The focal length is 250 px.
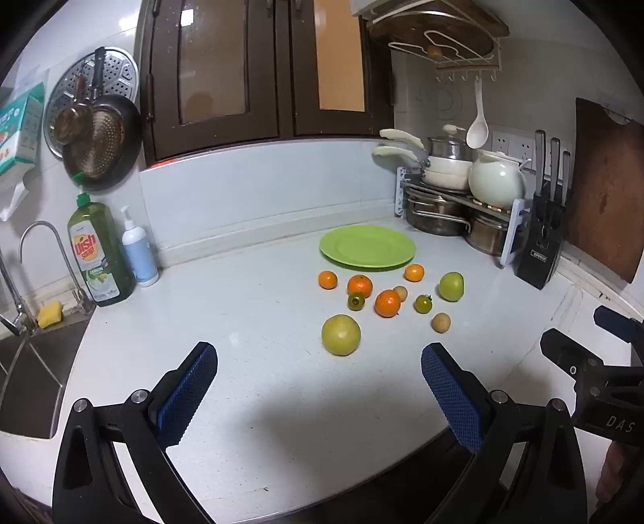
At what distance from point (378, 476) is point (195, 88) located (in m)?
0.819

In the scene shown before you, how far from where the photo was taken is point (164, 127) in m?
0.450

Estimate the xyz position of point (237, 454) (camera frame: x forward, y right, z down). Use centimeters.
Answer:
(18.9, -8.2, 18.2)

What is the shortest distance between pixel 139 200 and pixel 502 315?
795mm

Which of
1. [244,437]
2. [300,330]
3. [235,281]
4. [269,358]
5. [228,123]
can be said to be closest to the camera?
[244,437]

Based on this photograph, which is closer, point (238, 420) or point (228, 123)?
point (238, 420)

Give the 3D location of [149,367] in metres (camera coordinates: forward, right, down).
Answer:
(0.278, -0.247, 0.137)

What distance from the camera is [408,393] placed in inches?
9.79

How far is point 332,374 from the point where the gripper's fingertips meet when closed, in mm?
175

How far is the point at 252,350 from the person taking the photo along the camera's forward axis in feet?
1.046

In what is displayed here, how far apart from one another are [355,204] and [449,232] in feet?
0.963

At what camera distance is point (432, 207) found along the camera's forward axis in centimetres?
60.7

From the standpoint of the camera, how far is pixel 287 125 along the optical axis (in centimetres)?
58.9

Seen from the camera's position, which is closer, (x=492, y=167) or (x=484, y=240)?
(x=492, y=167)

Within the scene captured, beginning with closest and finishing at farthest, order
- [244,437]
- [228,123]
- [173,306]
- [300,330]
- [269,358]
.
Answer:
1. [244,437]
2. [269,358]
3. [300,330]
4. [173,306]
5. [228,123]

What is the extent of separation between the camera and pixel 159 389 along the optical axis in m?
0.067

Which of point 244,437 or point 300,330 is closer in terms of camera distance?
point 244,437

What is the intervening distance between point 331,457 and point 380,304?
0.740 feet

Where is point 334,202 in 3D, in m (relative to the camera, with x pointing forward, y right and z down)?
(0.688, 0.044, -0.202)

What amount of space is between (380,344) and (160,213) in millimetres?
554

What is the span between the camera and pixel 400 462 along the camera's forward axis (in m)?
0.181

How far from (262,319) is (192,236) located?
335 millimetres

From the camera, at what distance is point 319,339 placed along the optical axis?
0.335 metres

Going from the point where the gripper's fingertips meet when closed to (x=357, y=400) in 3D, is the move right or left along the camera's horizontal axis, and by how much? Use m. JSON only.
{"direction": "right", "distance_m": 0.043}

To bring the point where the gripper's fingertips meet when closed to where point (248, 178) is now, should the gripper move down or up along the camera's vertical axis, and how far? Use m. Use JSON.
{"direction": "up", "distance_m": 0.267}

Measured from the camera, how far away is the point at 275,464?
184 mm

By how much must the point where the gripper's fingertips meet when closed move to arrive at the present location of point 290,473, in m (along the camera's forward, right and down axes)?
(0.045, -0.027, 0.152)
